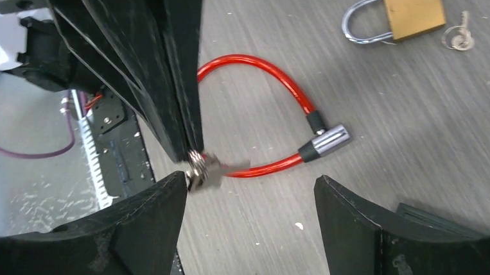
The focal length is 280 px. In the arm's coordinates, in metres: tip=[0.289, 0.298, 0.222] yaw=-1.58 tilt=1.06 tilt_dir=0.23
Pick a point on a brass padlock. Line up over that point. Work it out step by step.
Brass padlock: at (415, 15)
Spot straight below the gripper: (317, 181)
Gap right in the picture ≈ 0.114 m
Gap up in the picture ≈ 0.179 m
Picture right, in the arm's axes = (cos(yaw), sin(yaw)) = (cos(-1.58), sin(-1.58)) = (-0.009, -1.000)
Picture up, in the arm's axes = (-sin(yaw), cos(yaw)) = (1.000, -0.009)
Move = gap right × picture right + gap up × picture up = 0.114 × (-0.009, -1.000) + 0.179 × (1.000, -0.009) = (0.178, -0.116) m
Target = tip + move = (0.289, 0.298) + (0.178, -0.116) = (0.467, 0.182) m
Distance to move = √(0.178² + (-0.116)²) = 0.212 m
Lined up to begin with (within 0.02 m)? 0.212 ≥ 0.02, so no
